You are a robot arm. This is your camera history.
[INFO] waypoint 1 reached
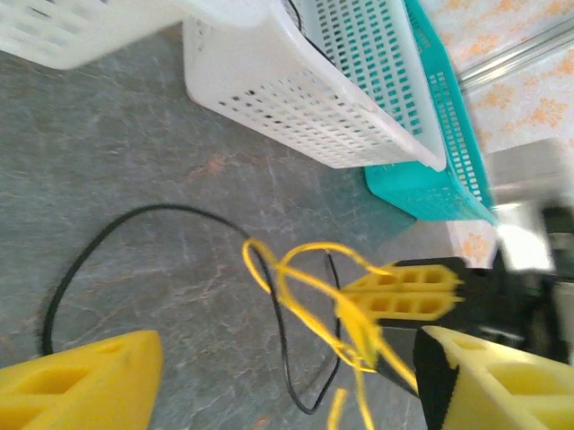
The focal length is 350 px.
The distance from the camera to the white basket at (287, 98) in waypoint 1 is 22.0 cm.
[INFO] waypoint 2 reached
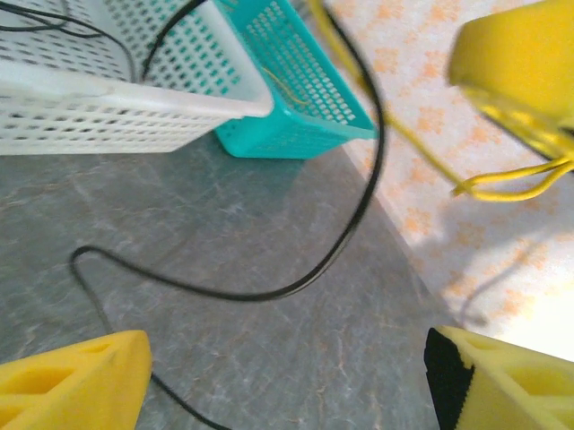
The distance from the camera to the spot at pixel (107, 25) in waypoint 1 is 13.0 cm.
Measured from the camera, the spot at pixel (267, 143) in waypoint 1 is 30.1 cm away.
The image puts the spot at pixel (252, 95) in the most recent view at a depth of 30.4 cm.
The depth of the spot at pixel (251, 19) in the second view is 60.1 cm.
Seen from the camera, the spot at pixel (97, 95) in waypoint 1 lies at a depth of 19.1 cm.
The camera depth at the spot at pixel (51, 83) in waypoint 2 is 14.9 cm.
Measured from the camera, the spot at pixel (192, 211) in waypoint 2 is 32.0 cm away.
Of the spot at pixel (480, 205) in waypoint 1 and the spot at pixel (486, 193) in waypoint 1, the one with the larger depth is the spot at pixel (486, 193) in waypoint 1.
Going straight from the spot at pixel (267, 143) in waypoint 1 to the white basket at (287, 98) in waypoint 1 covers 8.3 cm.
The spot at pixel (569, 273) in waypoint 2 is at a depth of 56.1 cm.
